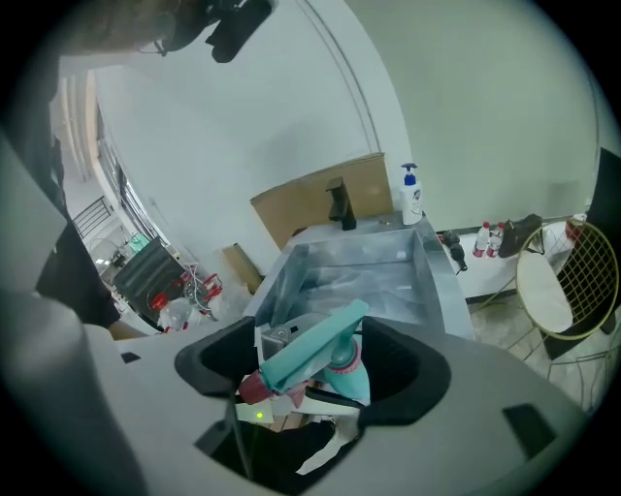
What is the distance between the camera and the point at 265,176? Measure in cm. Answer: around 60.5cm
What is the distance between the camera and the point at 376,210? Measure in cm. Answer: around 50.6cm
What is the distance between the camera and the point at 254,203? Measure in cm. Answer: around 71.0cm
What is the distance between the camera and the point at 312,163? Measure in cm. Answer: around 51.1cm
